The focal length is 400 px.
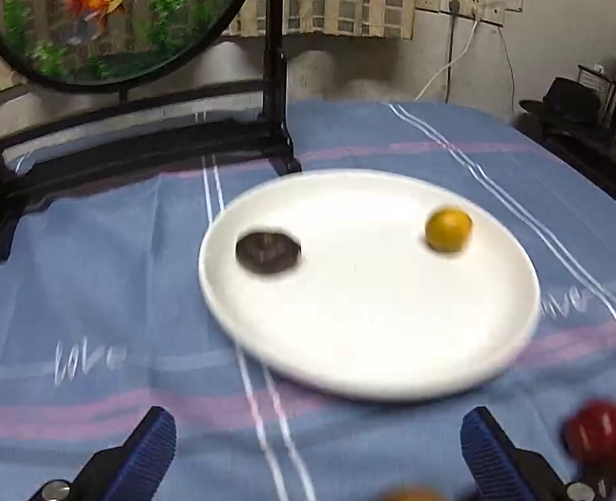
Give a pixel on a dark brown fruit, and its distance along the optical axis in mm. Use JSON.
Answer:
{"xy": [268, 251], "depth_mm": 295}

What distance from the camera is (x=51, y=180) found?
15.35 inches

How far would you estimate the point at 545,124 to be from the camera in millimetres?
1126

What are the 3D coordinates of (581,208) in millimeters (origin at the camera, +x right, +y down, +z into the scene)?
(336, -63, 412)

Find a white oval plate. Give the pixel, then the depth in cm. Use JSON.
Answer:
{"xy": [382, 344], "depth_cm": 25.4}

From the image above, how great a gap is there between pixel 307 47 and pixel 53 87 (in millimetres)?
819

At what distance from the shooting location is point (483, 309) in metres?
0.28

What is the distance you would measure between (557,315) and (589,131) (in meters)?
1.06

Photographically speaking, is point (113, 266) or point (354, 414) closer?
point (354, 414)

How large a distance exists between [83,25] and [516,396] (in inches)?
19.68

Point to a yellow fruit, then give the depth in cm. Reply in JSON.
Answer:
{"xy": [448, 228], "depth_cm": 31.9}

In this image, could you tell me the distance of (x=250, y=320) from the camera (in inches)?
10.29

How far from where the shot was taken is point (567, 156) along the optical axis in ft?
3.45

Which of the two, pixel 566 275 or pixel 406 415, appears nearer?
pixel 406 415

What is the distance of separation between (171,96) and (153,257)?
193 millimetres

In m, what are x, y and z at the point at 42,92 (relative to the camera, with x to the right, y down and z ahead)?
(-0.712, -0.450, 0.849)

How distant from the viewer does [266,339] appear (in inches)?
9.83

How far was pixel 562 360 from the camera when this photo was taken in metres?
0.24

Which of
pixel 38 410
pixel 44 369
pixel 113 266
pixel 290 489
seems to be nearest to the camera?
pixel 290 489

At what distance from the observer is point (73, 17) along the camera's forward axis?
30.7 centimetres
